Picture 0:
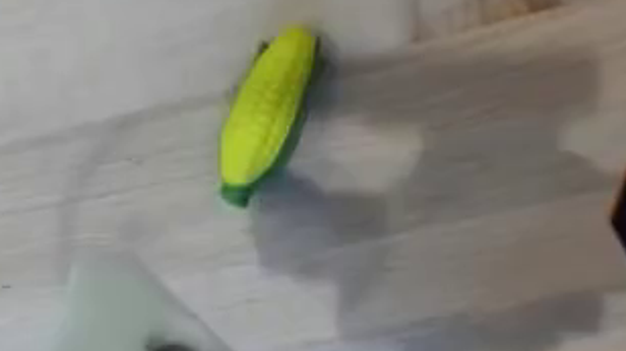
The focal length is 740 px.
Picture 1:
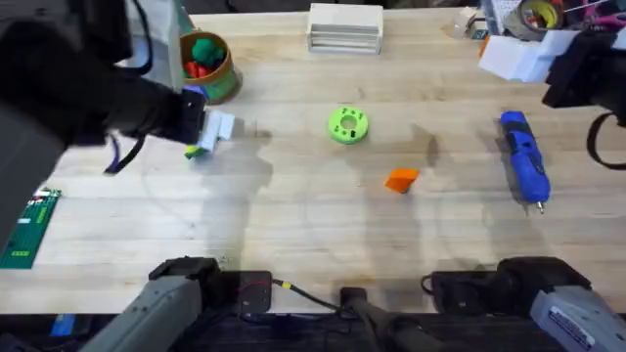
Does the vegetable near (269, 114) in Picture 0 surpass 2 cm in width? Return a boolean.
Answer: True
